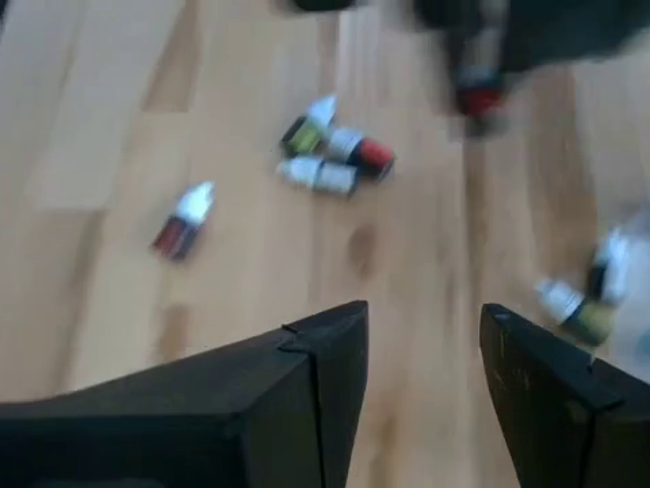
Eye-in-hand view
how much further forward from the gripper tips to the stray bottle located at (x=178, y=236)
I need it in inches.
Answer: ~5.3 in.
Give me the fingertip distance to the white cap located at (x=198, y=198). I need it in inches.
Answer: ~7.6 in.
Side offset from my fingertips to the stray bottle located at (x=178, y=236)? I need it in inches.
Answer: Left: 5.1 in.
